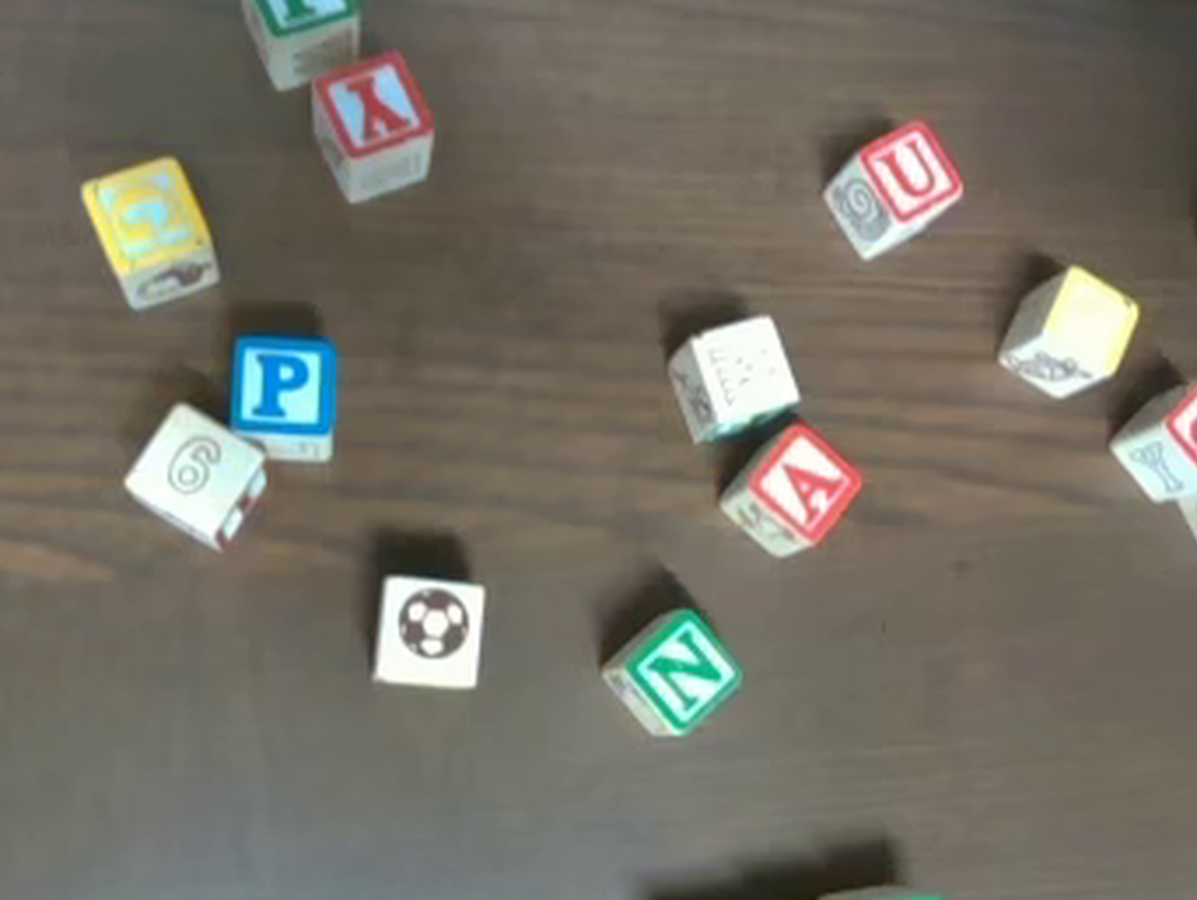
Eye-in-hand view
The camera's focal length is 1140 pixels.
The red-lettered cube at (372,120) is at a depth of 35.6 cm.
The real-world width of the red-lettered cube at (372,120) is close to 3.6 cm.
